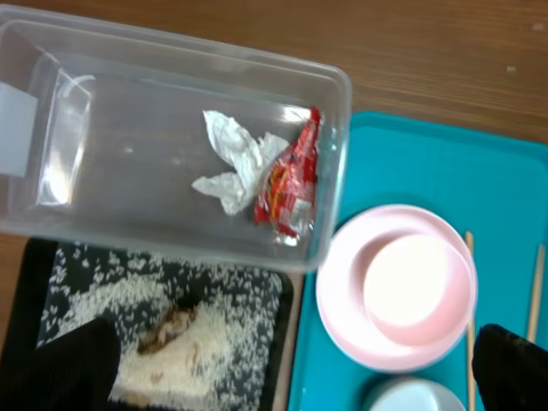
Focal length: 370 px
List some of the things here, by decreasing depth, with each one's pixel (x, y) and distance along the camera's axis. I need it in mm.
1. wooden chopstick: [537, 288], 452 mm
2. pink bowl: [339, 298], 417 mm
3. pink bowl: [417, 288], 407 mm
4. crumpled white tissue: [250, 159], 396 mm
5. black tray: [29, 303], 381 mm
6. red snack wrapper: [285, 200], 378 mm

